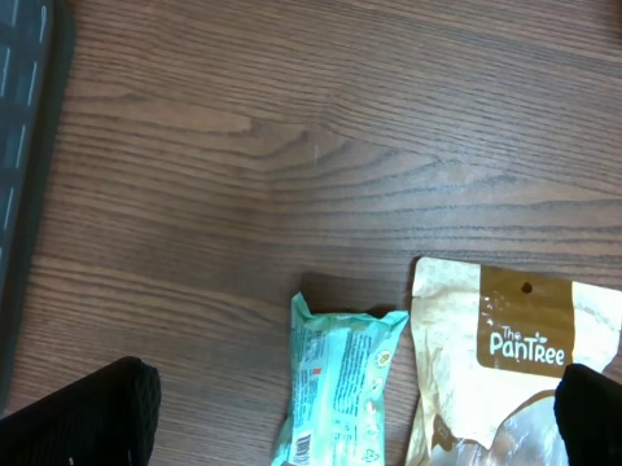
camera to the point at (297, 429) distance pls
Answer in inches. 11.1 in or so.
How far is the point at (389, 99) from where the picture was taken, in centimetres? I'd say 28.4 cm.
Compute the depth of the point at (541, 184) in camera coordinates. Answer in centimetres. Maybe 27.9 cm.
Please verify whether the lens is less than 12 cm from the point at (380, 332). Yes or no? No.
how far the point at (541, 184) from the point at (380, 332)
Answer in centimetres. Around 15.2 cm.
